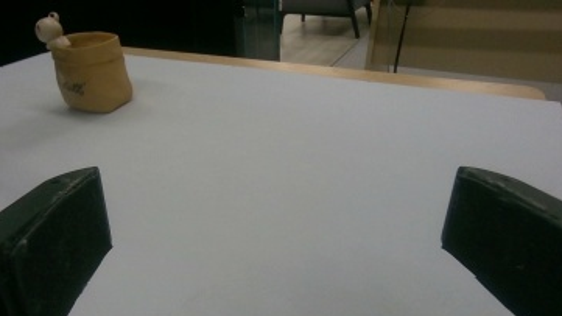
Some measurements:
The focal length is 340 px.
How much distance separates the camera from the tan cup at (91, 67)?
The camera is 37.2 centimetres from the tan cup at (91, 67).

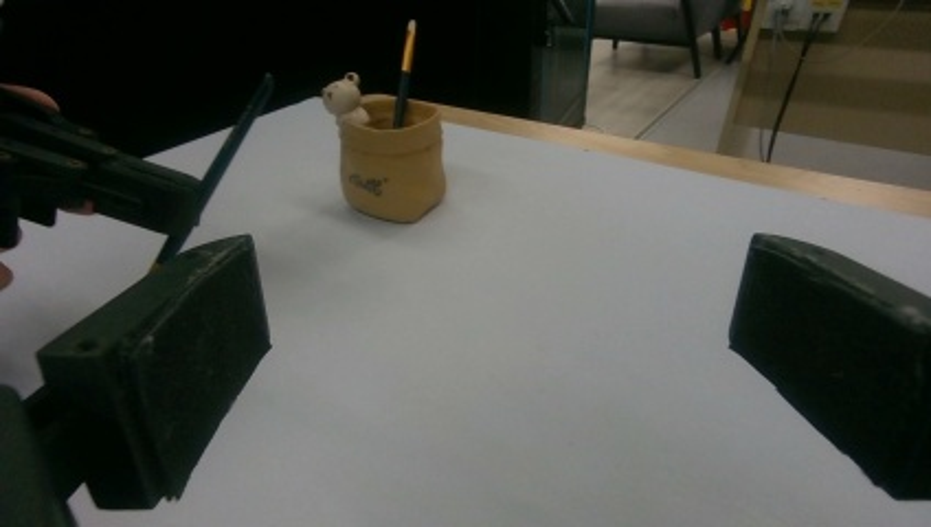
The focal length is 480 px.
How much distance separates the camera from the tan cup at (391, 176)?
The camera is 35.2 centimetres from the tan cup at (391, 176).

